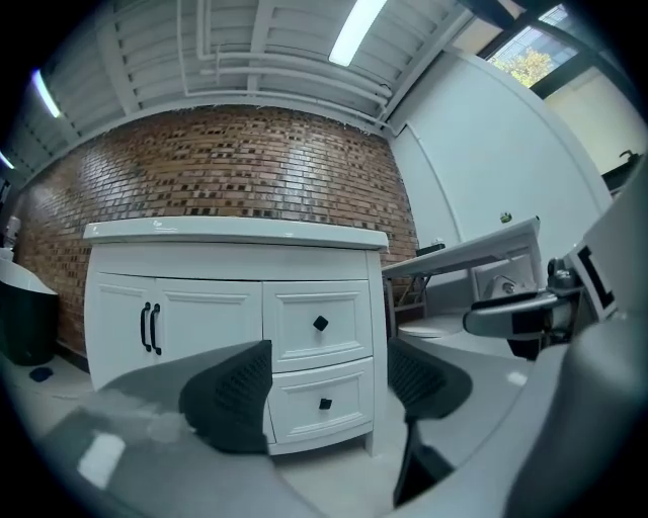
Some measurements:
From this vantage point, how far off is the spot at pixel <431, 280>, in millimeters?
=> 1039 millimeters
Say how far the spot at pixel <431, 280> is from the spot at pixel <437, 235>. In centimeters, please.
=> 36.9 centimeters
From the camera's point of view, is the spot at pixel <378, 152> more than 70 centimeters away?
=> Yes
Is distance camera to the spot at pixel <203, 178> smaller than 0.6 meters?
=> No
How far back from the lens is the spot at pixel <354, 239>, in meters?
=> 0.415 meters
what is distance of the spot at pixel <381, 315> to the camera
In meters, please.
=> 0.422 meters
